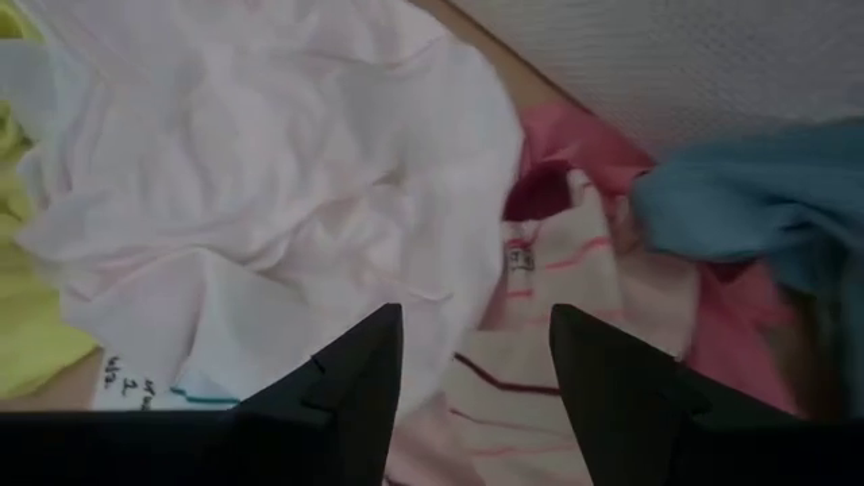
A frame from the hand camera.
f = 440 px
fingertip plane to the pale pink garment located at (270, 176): 3.5in
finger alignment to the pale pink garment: 3.2in to the left and 0.7in up
